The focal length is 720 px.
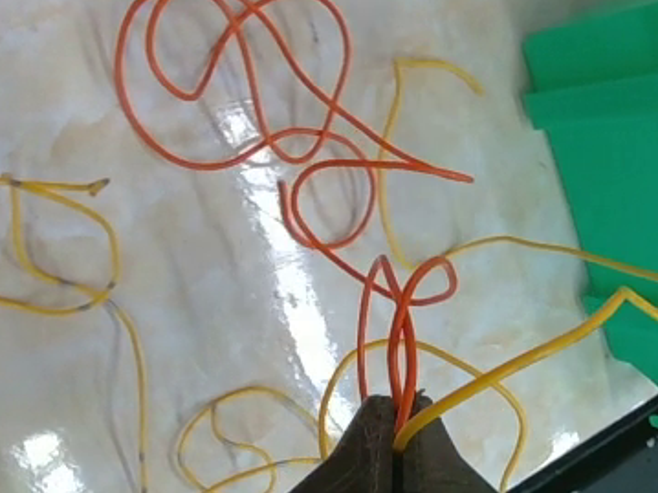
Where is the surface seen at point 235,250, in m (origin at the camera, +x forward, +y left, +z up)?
(0.232, 0.029, -0.002)

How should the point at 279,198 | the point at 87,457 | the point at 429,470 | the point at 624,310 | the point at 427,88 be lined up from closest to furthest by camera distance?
the point at 429,470 → the point at 87,457 → the point at 279,198 → the point at 427,88 → the point at 624,310

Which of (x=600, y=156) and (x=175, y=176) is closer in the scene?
(x=175, y=176)

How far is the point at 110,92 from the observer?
21.4 centimetres

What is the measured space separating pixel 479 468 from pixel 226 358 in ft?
0.39

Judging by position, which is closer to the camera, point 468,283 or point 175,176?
point 175,176

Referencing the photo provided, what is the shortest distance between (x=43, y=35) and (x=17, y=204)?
0.151ft

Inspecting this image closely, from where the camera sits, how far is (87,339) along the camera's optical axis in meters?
0.21

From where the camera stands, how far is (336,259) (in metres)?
0.25

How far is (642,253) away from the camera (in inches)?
10.52

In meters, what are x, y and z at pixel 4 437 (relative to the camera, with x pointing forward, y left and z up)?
(0.203, 0.090, -0.054)

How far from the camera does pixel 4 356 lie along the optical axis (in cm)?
20.3

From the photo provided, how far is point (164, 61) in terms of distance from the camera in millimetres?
221

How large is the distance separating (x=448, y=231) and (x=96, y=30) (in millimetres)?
135

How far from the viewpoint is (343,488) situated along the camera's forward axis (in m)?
0.09

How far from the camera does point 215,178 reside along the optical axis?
22.9 centimetres

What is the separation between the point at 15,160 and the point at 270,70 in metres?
0.08

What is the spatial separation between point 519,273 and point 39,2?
19.0 cm

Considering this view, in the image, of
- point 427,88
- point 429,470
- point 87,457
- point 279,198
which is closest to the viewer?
point 429,470

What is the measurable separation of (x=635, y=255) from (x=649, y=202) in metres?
0.03

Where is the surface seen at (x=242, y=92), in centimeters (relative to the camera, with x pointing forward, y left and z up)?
(23.2, 2.6, 4.7)

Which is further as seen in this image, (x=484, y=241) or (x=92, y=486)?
(x=484, y=241)

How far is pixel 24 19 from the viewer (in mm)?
204
